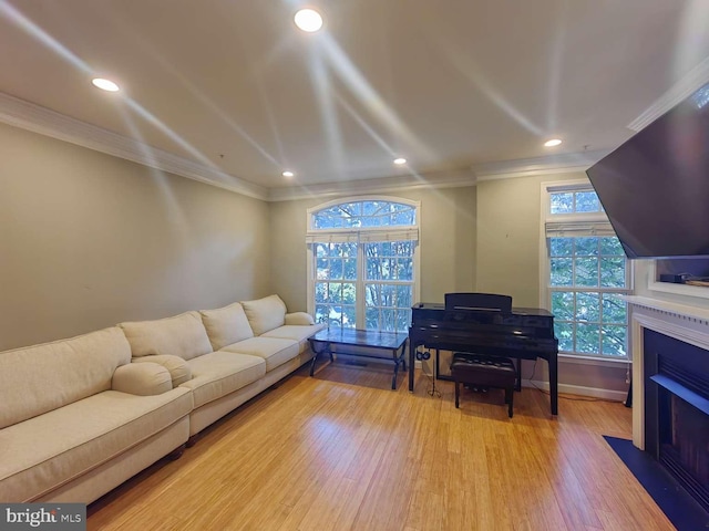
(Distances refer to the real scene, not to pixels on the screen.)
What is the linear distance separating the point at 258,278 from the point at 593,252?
14.2 feet

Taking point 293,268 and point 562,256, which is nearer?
point 562,256

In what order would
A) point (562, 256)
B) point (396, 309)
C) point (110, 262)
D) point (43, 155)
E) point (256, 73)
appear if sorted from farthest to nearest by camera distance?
point (396, 309), point (562, 256), point (110, 262), point (43, 155), point (256, 73)

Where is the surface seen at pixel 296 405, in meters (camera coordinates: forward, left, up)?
(2.97, 0.59, -1.41)

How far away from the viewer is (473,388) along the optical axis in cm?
329

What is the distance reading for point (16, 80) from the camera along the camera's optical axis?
1860 mm

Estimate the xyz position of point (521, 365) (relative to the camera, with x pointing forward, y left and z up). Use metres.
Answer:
(3.40, -1.92, -1.15)

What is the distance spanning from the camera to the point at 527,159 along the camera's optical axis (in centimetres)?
328

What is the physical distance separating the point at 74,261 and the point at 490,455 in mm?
3653

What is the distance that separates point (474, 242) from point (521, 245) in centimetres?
53

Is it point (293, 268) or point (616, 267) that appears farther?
point (293, 268)

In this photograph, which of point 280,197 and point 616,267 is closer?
point 616,267

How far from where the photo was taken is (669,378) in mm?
2047

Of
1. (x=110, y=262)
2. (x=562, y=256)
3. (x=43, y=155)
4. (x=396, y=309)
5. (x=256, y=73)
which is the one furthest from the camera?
(x=396, y=309)

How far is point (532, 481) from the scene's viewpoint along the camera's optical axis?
1.94 meters

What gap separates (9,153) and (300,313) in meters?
3.19

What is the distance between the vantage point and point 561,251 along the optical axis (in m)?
3.31

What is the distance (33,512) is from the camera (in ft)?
4.70

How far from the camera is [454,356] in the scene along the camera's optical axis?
3115 mm

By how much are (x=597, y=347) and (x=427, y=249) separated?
2.12m

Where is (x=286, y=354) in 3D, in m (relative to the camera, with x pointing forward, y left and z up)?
(3.37, 0.78, -1.01)

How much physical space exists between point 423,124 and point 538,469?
2722mm

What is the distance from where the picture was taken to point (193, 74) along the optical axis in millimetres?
1798
